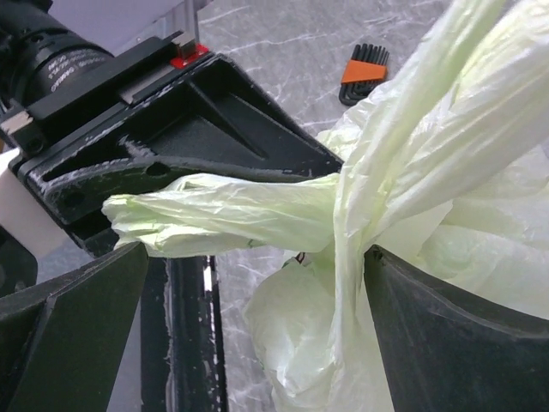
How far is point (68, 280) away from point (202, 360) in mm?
363

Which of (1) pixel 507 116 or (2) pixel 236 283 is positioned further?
(2) pixel 236 283

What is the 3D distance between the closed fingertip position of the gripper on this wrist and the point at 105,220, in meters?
0.064

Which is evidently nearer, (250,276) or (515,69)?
(515,69)

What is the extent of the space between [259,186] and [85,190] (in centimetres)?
6.5

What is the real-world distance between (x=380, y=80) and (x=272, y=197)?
0.327m

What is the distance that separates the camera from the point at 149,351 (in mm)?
463

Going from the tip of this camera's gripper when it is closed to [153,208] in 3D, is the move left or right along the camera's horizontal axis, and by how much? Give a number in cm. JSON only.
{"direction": "left", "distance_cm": 3.8}

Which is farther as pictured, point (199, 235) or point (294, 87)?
point (294, 87)

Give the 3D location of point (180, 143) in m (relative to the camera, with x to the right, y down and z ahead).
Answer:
(-0.041, -0.027, 0.159)

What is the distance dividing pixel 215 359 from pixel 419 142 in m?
0.369

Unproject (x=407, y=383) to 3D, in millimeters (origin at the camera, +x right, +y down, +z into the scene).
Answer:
(37, 50, 105)

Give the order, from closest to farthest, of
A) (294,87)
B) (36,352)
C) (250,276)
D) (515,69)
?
1. (36,352)
2. (515,69)
3. (250,276)
4. (294,87)

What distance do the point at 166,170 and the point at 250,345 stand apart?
305 millimetres

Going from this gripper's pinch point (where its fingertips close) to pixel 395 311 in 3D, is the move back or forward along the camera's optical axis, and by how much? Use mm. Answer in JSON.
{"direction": "back", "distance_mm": 37}

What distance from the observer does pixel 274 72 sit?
0.507 m

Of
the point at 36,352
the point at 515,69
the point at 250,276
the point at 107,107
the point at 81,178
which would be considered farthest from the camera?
the point at 250,276

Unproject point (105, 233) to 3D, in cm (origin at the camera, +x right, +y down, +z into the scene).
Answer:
(-7.4, 1.2, 16.0)

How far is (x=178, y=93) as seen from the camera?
0.158 metres

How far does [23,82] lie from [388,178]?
0.552 feet

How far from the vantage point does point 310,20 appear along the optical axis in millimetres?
504

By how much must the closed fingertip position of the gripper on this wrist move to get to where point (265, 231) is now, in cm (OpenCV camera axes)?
(0.6, -0.9, -1.0)

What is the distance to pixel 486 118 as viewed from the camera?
118mm

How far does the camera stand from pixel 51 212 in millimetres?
140

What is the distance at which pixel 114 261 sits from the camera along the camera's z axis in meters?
0.120

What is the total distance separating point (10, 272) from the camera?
148mm

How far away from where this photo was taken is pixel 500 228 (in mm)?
203
